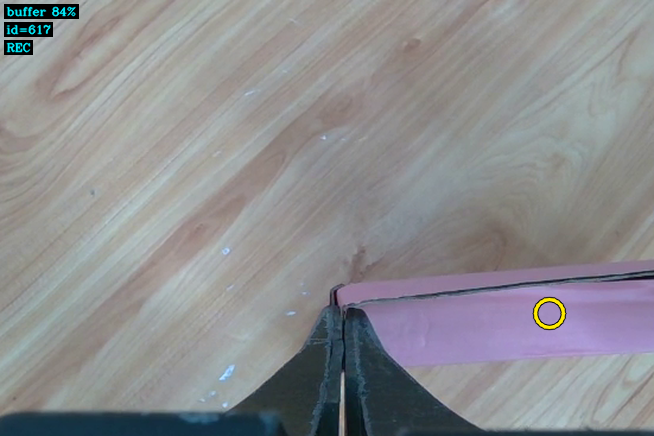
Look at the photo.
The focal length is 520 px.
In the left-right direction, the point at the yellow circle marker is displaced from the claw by 6.1 centimetres right.
